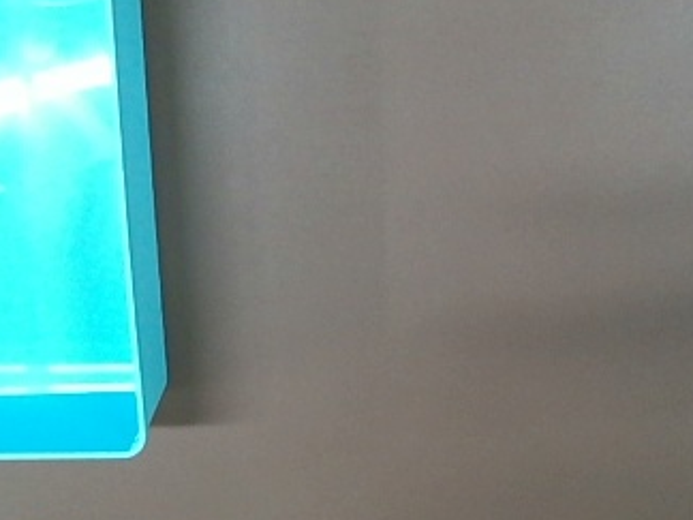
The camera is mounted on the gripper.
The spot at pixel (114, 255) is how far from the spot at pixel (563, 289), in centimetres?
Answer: 32.3 centimetres.
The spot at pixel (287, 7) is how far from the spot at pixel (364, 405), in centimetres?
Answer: 28.7 centimetres.
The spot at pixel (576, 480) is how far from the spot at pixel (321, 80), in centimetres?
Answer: 34.9 centimetres.
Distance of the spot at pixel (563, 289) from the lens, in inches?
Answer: 23.4 inches.
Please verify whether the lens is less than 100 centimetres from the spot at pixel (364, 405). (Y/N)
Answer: Y.
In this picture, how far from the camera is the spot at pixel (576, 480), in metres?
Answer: 0.617 metres.
